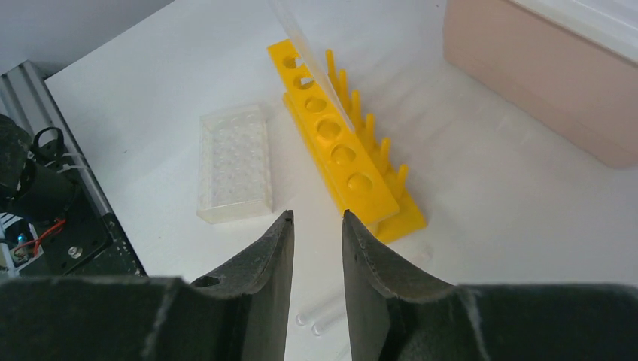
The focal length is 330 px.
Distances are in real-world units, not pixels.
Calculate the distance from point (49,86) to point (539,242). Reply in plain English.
About 71.7 cm, straight-line.
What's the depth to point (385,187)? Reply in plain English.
Looks like 27.1 cm.
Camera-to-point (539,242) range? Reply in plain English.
It's 32.0 cm away.
